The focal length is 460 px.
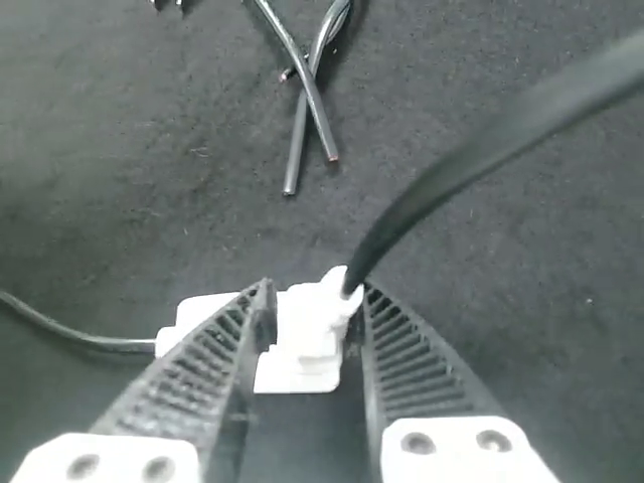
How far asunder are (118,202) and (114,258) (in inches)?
0.87

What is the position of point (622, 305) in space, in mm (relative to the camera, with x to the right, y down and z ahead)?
(100, 23, 150)

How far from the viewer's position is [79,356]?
0.155m

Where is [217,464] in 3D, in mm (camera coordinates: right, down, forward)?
(-17, 40, 80)

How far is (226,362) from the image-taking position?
3.78 inches

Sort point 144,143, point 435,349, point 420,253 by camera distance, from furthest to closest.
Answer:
point 144,143 → point 420,253 → point 435,349

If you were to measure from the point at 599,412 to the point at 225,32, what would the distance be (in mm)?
199

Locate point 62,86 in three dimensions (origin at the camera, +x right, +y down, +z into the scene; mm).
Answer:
(-108, -64, 196)

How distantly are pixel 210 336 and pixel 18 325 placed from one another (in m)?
0.098

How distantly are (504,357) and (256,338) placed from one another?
0.276ft

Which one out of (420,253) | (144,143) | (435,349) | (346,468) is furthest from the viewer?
(144,143)

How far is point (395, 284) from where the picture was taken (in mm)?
158

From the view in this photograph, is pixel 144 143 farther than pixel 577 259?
Yes

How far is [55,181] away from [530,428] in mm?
189

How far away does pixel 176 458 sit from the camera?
7.3cm

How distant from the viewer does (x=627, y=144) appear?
0.558 ft

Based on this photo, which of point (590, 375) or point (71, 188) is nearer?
point (590, 375)

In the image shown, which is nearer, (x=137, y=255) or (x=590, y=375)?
(x=590, y=375)

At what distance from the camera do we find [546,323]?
0.493 feet

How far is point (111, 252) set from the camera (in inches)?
6.58

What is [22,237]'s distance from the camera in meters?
0.172

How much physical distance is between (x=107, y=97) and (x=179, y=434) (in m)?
0.159

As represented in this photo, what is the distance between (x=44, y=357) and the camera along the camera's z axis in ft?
0.511
